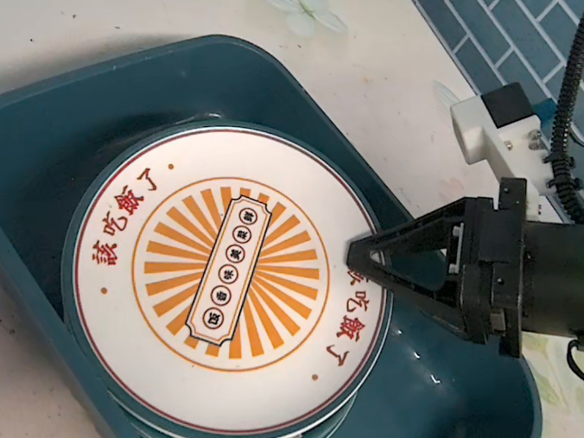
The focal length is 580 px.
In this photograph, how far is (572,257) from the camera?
276 mm

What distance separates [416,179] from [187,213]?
30.4cm

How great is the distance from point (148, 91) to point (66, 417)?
199 millimetres

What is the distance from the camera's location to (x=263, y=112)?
46.4 cm

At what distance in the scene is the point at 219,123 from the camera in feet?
1.20

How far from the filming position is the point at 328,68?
0.61 metres

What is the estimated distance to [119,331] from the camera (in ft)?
1.01

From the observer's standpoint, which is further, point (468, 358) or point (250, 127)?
point (468, 358)

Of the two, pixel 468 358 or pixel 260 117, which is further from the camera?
pixel 260 117

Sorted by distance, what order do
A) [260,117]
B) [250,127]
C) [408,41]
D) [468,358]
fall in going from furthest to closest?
[408,41] > [260,117] > [468,358] > [250,127]

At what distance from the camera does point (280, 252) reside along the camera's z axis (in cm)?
35.3

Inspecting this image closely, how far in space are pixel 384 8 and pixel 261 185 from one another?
0.46 metres

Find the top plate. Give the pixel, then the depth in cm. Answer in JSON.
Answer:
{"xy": [227, 276], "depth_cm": 33.8}

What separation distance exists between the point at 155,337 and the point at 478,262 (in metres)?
0.17

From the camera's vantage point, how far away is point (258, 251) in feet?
1.15

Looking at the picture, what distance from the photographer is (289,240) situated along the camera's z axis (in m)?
0.36

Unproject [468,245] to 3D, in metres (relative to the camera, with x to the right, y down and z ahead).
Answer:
(0.090, 0.012, 0.289)

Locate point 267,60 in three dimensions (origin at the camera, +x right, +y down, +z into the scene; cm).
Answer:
(-1.8, -11.7, 44.9)
